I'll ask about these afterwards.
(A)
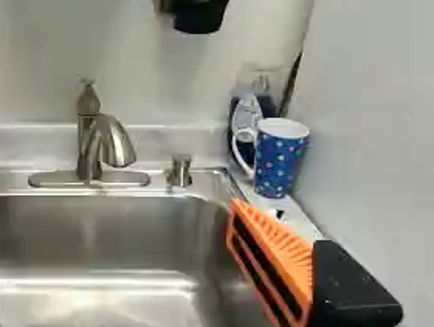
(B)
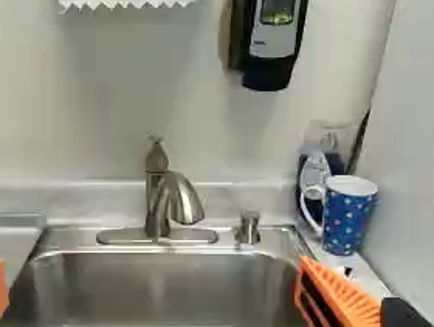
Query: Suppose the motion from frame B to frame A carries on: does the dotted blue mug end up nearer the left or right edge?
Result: Left
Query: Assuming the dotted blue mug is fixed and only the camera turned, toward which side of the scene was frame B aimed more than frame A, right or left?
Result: Left
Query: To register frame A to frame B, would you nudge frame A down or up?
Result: Down
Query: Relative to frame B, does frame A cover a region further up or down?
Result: Down
